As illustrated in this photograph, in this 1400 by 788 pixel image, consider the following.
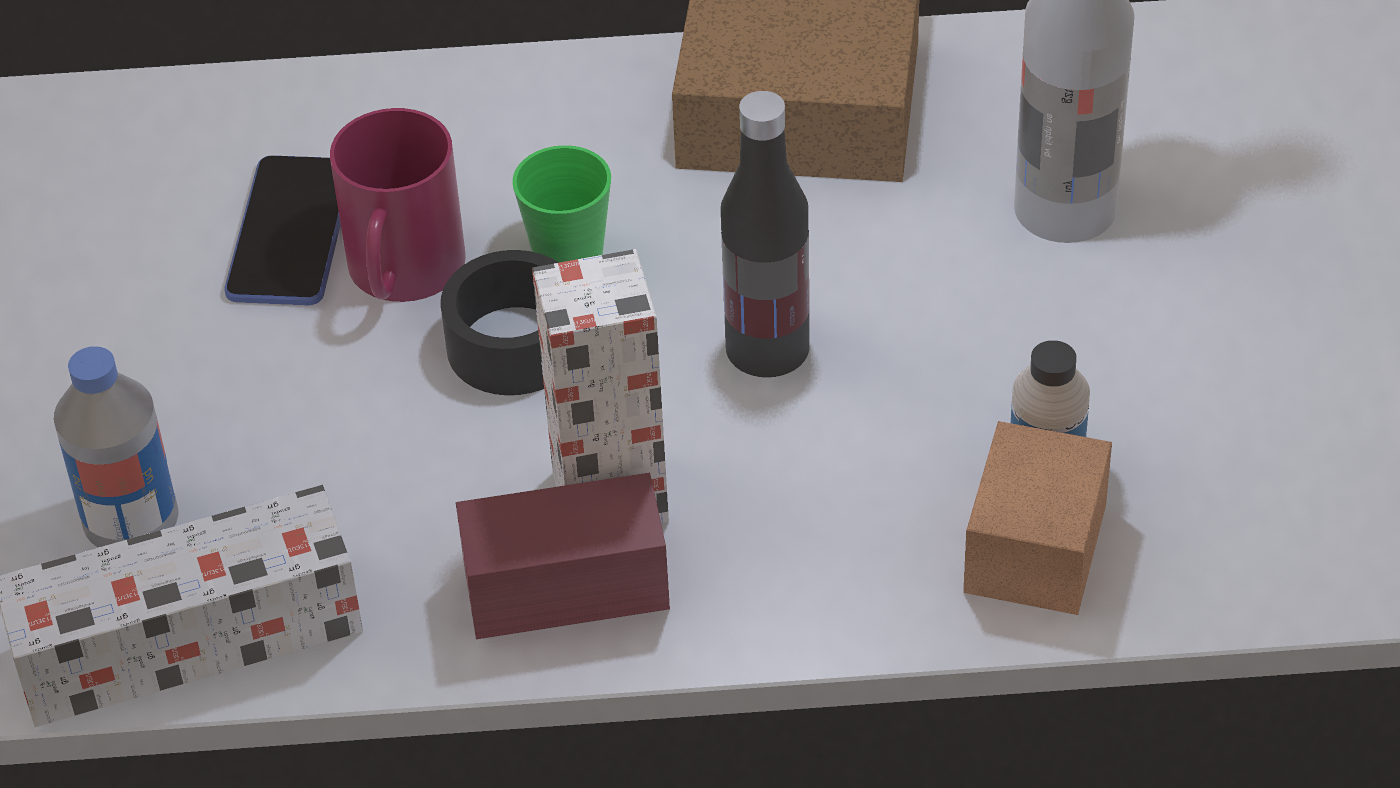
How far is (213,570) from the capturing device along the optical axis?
2018 mm

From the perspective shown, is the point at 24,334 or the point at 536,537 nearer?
the point at 536,537

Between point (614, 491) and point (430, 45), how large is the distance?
1.68 metres

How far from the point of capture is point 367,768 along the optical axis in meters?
2.96

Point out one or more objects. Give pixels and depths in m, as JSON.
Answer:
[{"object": "mug", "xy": [401, 222], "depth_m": 2.221}]

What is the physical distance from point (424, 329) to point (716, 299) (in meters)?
0.21

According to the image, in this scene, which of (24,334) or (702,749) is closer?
(24,334)

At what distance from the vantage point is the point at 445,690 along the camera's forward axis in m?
2.04

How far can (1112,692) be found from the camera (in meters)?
2.99

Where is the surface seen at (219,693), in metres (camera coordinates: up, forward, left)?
(-0.195, 2.043, 0.313)

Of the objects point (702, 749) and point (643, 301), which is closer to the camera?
point (643, 301)

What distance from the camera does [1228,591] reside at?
2074mm

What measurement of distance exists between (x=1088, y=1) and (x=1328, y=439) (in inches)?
13.54

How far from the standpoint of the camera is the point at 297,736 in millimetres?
2042

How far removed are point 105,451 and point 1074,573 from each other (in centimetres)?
63.7

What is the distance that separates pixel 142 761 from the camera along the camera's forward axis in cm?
297.1

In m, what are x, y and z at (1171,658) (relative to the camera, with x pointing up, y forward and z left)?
(-0.172, 2.041, -0.307)

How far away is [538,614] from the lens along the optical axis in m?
2.06
